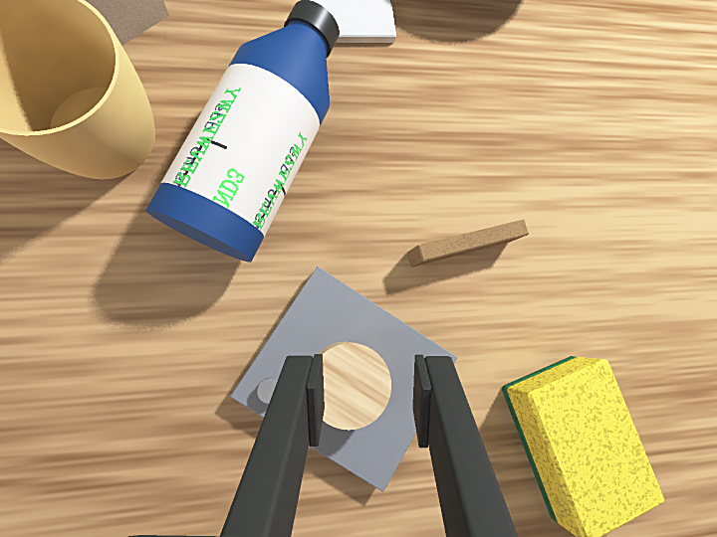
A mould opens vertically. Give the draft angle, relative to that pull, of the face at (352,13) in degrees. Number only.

90

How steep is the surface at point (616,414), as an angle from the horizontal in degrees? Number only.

0

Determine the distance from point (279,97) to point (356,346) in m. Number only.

0.131

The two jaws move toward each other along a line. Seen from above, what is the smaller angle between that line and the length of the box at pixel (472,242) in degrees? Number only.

15

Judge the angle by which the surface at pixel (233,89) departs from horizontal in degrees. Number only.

27

